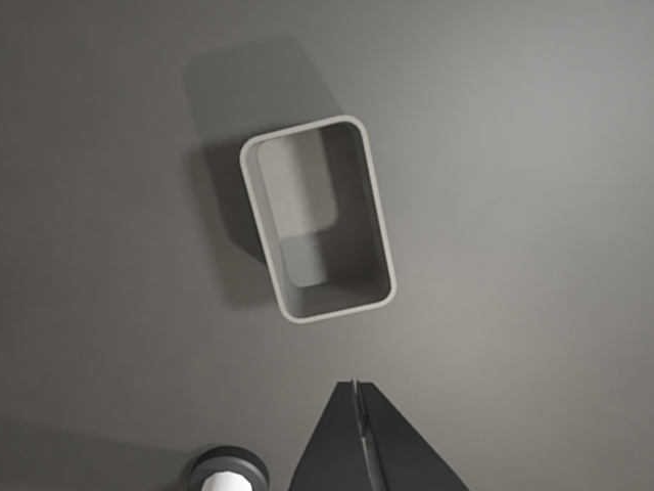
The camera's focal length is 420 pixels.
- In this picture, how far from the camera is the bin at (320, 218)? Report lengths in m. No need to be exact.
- Approx. 0.40 m
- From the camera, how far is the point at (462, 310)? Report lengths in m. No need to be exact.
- Approx. 0.43 m
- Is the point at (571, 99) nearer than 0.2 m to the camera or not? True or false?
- False
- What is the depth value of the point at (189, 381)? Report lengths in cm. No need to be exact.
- Approx. 44 cm
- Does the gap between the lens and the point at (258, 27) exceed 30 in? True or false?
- False
